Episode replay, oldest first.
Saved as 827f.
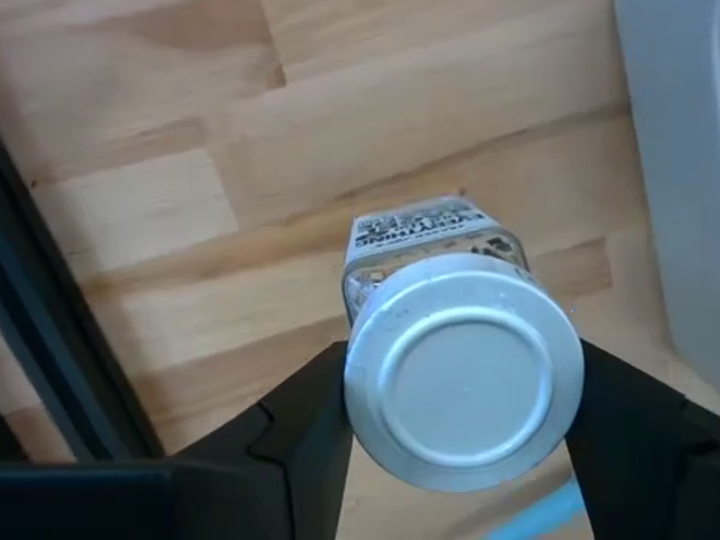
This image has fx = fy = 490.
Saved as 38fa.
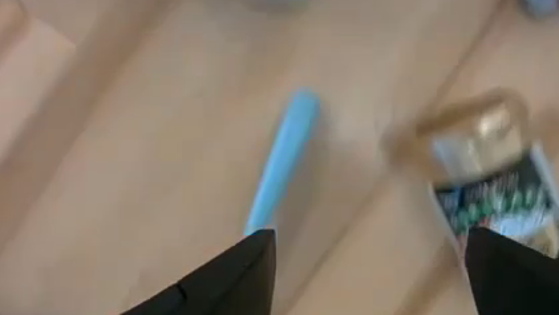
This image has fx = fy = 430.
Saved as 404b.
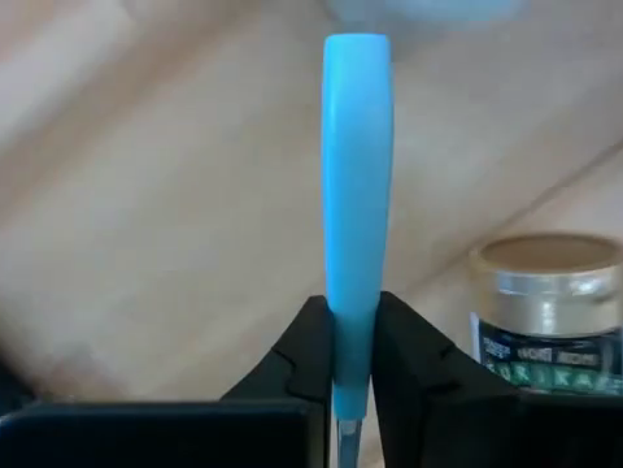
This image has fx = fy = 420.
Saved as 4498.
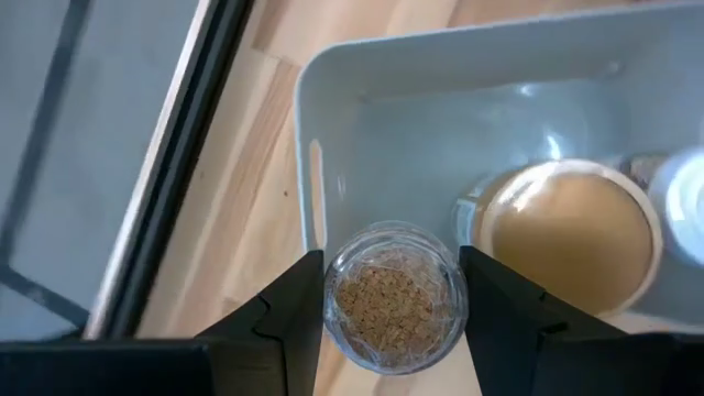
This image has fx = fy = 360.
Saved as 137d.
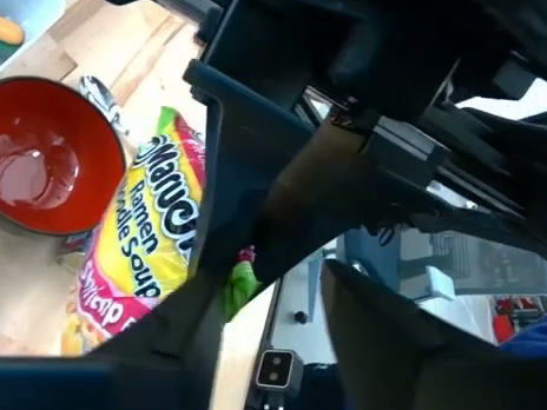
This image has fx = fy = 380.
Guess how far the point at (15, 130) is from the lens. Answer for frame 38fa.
Maybe 22.7cm.
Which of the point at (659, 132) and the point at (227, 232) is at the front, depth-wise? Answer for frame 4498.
The point at (659, 132) is nearer the lens.
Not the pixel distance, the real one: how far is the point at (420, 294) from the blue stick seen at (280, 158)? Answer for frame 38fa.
Estimated: 11.7cm.
